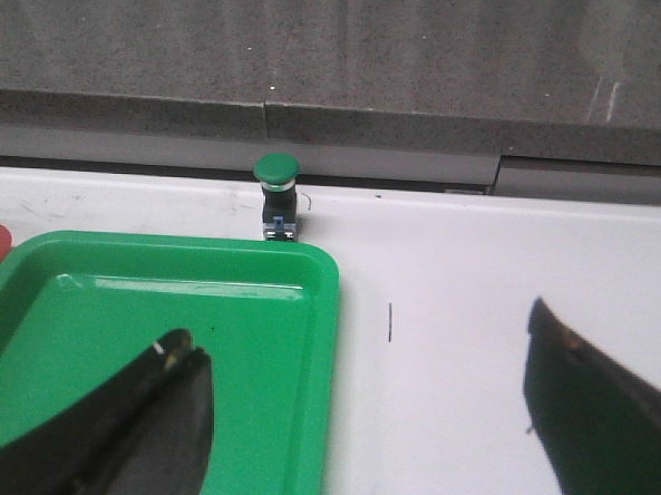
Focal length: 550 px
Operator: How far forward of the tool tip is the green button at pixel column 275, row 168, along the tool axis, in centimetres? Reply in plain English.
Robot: The forward distance from the fingertips along the approach axis to the green button at pixel column 275, row 168 is 34.1 cm.
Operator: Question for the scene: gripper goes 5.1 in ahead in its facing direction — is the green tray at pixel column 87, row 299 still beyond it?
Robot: yes
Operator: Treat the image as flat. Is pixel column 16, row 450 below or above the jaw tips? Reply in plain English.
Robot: Pixel column 16, row 450 appears below the jaw tips in the image.
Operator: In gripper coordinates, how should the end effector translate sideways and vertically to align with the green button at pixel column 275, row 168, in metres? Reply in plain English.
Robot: To center the green button at pixel column 275, row 168 on the tool axis, the gripper moves 0.070 m left and 0.053 m down.
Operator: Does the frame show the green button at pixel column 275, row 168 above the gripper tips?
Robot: Yes.
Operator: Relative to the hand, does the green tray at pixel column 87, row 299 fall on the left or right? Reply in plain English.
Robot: Measured against the claw, the green tray at pixel column 87, row 299 lies left.
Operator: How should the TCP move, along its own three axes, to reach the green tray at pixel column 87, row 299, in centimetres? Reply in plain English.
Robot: In the gripper's frame, the offset from the fingertips to the green tray at pixel column 87, row 299 is 21.6 cm left, 14.6 cm down and 28.8 cm forward.
